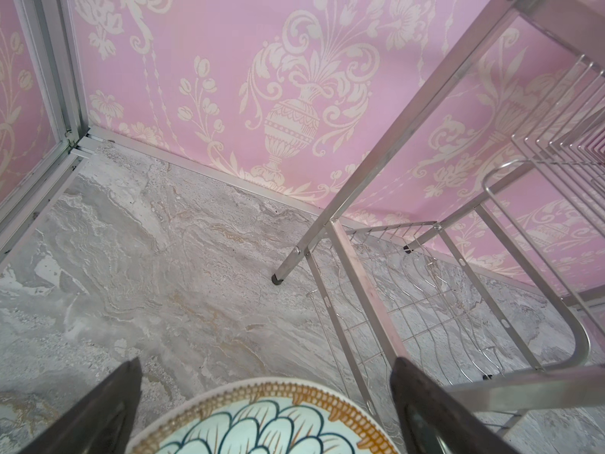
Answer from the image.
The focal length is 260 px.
If I'm the end effector, what's the offset to the petal-patterned plate @ (262, 418) from my fingertips (cm)? The fingertips need to go 0.1 cm to the left, 6.2 cm down and 2.0 cm forward.
The gripper needs to line up with the dish rack @ (397, 303); what side-to-side move does that take (cm)? Looks like 22.7 cm to the right.
Can you tell how far the dish rack @ (397, 303) is from the camera (cm)? 43.7 cm from the camera.
